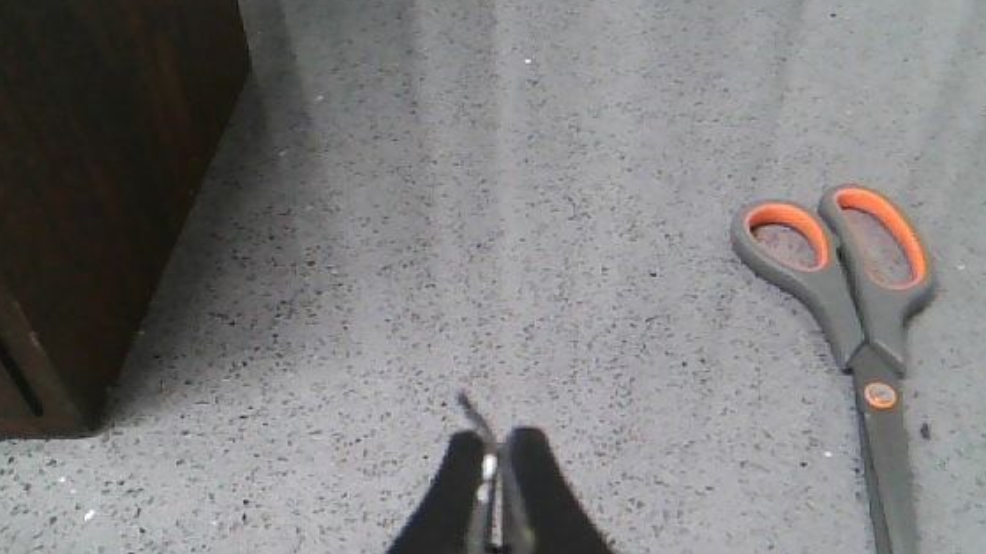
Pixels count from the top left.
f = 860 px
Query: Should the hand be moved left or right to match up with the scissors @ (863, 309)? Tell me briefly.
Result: Right, judging by the image.
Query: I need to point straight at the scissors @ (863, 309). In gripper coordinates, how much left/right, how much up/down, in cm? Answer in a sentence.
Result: Move 14.2 centimeters right and 6.8 centimeters down.
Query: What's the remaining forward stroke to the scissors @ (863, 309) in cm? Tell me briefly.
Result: 20.8 centimeters forward.
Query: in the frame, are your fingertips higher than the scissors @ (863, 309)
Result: No.
